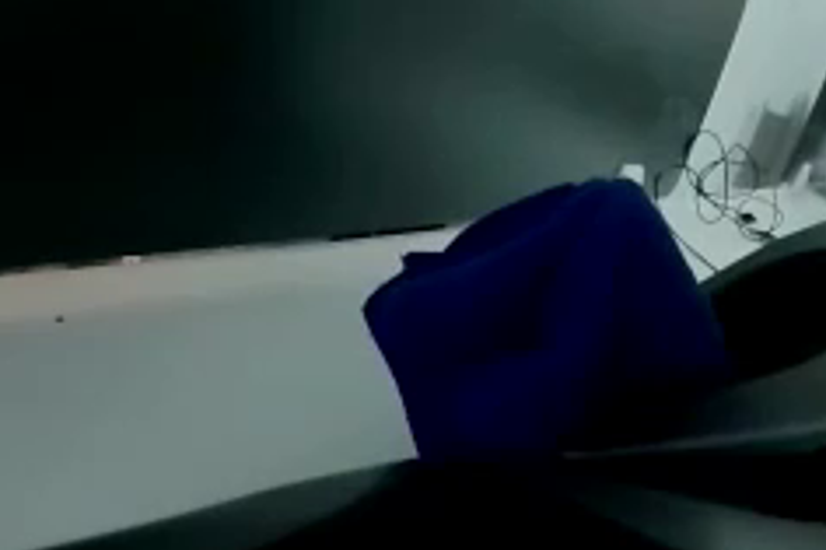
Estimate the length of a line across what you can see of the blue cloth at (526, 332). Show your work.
Real span ≈ 7.8 cm
Edge pixels: (400, 385), (688, 266)
Apparent span = √((688 - 400)² + (385 - 266)²) = 312 px
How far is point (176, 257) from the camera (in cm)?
26.0
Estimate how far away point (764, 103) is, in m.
0.886
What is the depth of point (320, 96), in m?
0.255
